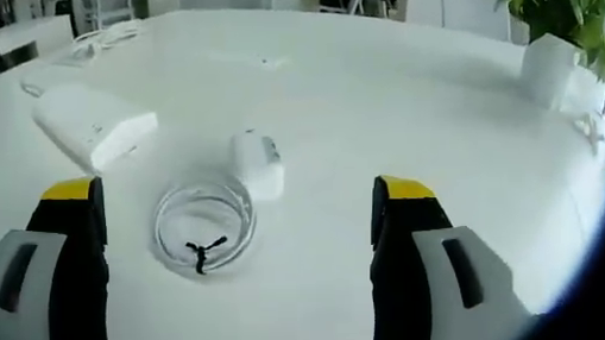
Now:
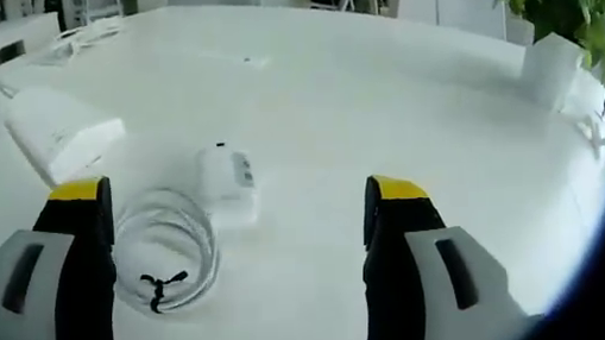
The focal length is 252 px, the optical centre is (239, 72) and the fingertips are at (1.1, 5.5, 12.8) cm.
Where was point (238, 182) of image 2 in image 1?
[269, 160]
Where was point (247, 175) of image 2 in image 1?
[276, 155]
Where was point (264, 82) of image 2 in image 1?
[280, 82]
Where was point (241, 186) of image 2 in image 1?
[272, 163]
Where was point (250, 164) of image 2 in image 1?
[277, 147]
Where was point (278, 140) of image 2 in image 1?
[298, 130]
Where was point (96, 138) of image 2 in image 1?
[132, 130]
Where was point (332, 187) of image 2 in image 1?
[346, 169]
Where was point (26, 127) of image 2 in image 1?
[59, 122]
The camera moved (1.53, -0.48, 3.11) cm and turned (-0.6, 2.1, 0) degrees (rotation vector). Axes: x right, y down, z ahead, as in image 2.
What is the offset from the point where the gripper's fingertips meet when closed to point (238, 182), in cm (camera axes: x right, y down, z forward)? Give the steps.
In image 1: (269, 160)
Lens distortion: too large to triangulate
Depth by eye ~ 13.7 cm
Right of the camera ~ -0.1 cm
Down from the camera ~ 6.4 cm
From the fingertips = (right, down, depth) - fingertips = (-0.1, 6.4, 13.7) - (1.1, 5.5, 12.8) = (-1.2, 0.9, 0.9) cm
Between the fingers? maybe
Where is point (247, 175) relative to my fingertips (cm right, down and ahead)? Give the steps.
In image 1: (276, 155)
Lens distortion: too large to triangulate
Depth by eye ~ 14.4 cm
Right of the camera ~ 0.5 cm
Down from the camera ~ 6.2 cm
From the fingertips = (right, down, depth) - fingertips = (0.5, 6.2, 14.4) - (1.1, 5.5, 12.8) = (-0.6, 0.7, 1.6) cm
Between the fingers? no
